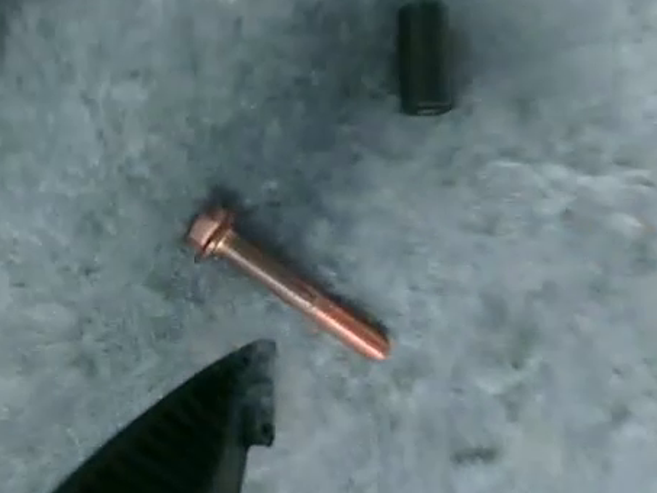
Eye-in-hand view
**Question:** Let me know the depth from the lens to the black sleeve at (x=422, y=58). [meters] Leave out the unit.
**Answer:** 0.21

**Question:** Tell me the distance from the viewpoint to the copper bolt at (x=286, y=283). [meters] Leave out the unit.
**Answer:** 0.21

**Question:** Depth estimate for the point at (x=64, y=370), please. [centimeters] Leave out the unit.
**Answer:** 20

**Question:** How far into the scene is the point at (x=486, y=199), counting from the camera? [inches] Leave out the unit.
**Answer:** 9

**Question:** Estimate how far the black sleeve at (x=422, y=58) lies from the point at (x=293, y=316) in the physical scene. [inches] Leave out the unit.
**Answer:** 4

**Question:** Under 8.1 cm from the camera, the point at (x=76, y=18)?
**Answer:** no

